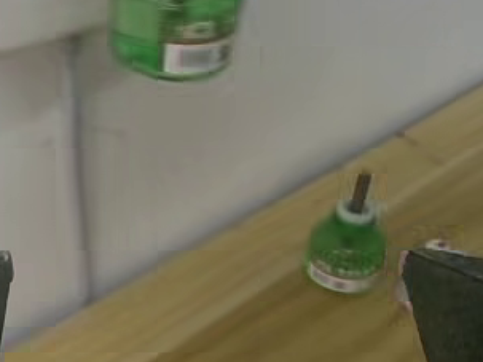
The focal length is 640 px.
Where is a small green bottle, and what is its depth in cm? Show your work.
Position in the image: (348, 249)
Endpoints: (336, 292), (366, 173)
Apparent span = √((366 - 336)² + (292 - 173)²) = 123 px
True span ≈ 6.9 cm
Depth = focal length · true span / apparent span = 640 · 6.9 / 123 = 35.9 cm
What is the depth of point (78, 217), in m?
0.343
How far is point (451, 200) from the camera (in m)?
0.414
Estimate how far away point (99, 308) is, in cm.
35.5
